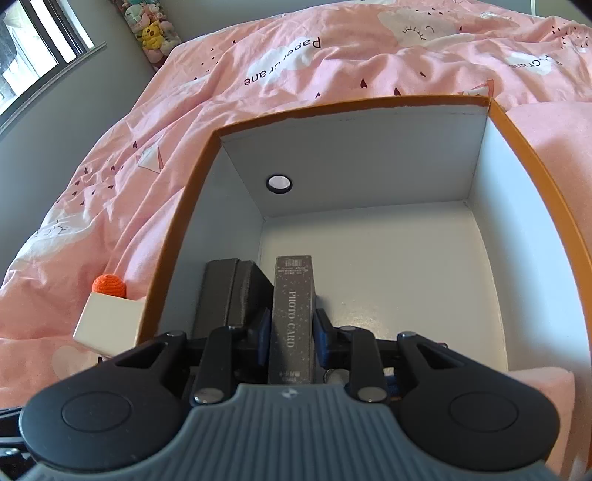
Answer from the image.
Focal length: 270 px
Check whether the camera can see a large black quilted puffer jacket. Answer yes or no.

no

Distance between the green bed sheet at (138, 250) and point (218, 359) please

not found

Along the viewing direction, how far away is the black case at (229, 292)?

15.9 cm

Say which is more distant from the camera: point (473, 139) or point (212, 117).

point (212, 117)

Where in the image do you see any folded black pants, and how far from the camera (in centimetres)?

folded black pants not found

